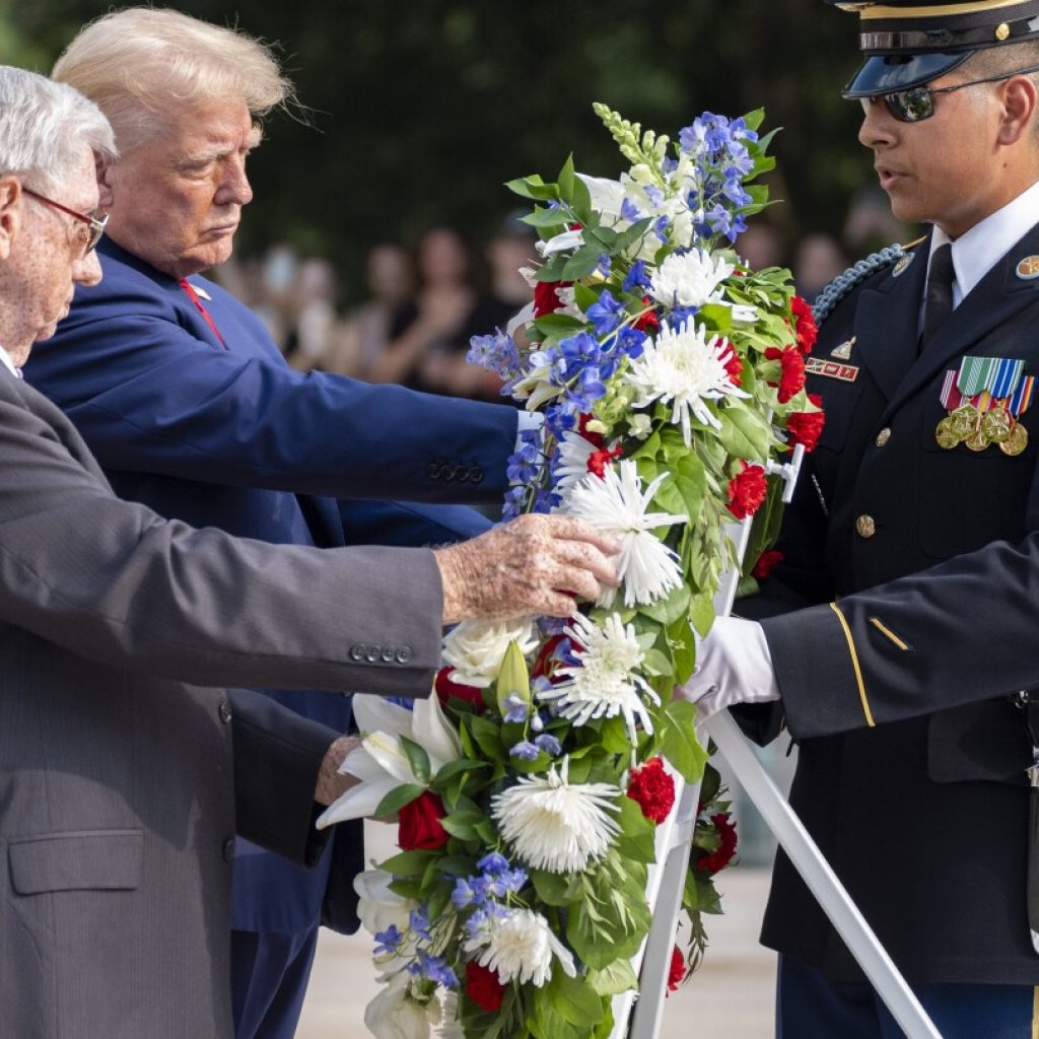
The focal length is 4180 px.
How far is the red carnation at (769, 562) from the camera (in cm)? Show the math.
Endpoints: (777, 550), (753, 577)
Physical size ≈ 6.1 cm
Size in pixels = sqrt((777 - 753)^2 + (577 - 550)^2) = 36 px
Depth = focal length * physical size / size in pixels = 4180 * 6.1 / 36 = 708.3 cm
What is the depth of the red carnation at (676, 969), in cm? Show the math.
Endpoints: (675, 944), (667, 995)
Physical size ≈ 8.6 cm
Size in pixels = sqrt((675 - 667)^2 + (995 - 944)^2) = 52 px
Depth = focal length * physical size / size in pixels = 4180 * 8.6 / 52 = 691.3 cm
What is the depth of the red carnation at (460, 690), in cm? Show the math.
Endpoints: (435, 690), (482, 691)
Physical size ≈ 6.9 cm
Size in pixels = sqrt((482 - 435)^2 + (691 - 690)^2) = 47 px
Depth = focal length * physical size / size in pixels = 4180 * 6.9 / 47 = 613.7 cm
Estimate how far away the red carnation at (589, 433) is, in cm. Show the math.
Endpoints: (581, 414), (599, 448)
Physical size ≈ 5.7 cm
Size in pixels = sqrt((599 - 581)^2 + (448 - 414)^2) = 38 px
Depth = focal length * physical size / size in pixels = 4180 * 5.7 / 38 = 627.0 cm
